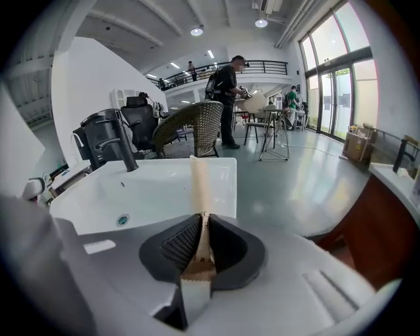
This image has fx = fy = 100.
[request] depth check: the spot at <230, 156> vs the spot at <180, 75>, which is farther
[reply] My answer is the spot at <180, 75>.
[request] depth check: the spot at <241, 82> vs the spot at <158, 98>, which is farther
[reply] My answer is the spot at <241, 82>.
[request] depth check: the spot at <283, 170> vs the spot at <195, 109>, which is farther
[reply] My answer is the spot at <283, 170>.
